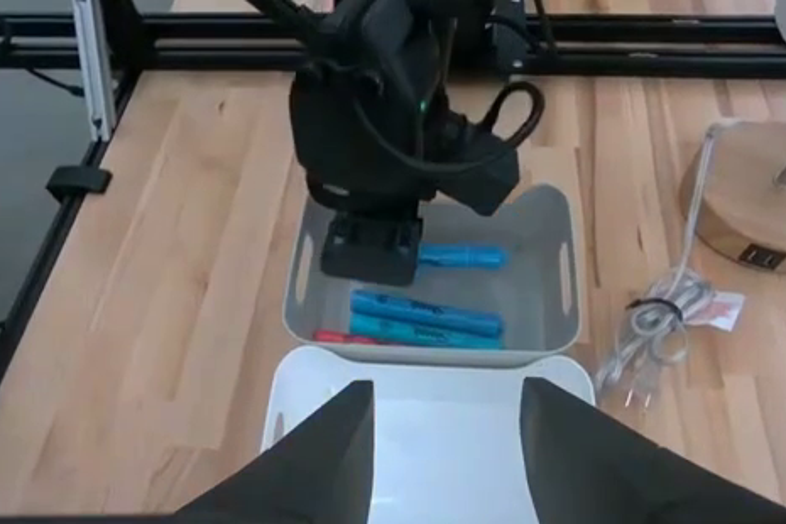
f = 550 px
(1) how far in front of the tool tip is the white tray at x=438, y=491, along the approach
[A] 0.365 m
[B] 0.625 m
[C] 0.214 m
Solution: [C] 0.214 m
